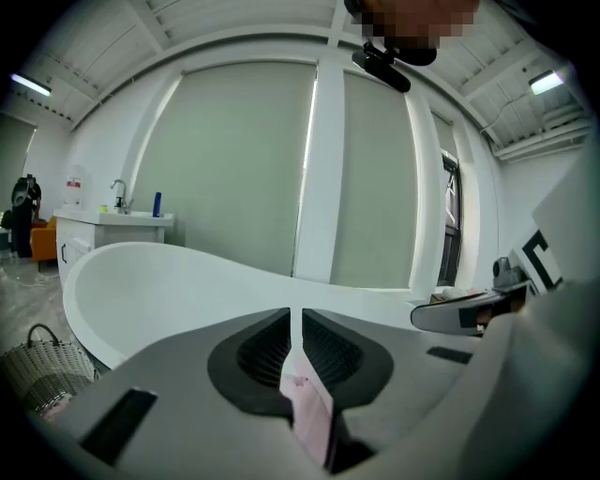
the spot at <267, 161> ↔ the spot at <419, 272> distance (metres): 1.43
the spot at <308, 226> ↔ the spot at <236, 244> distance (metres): 0.50
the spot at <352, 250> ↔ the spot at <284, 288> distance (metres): 0.55
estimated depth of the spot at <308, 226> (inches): 31
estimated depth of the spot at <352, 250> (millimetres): 964
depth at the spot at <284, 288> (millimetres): 733
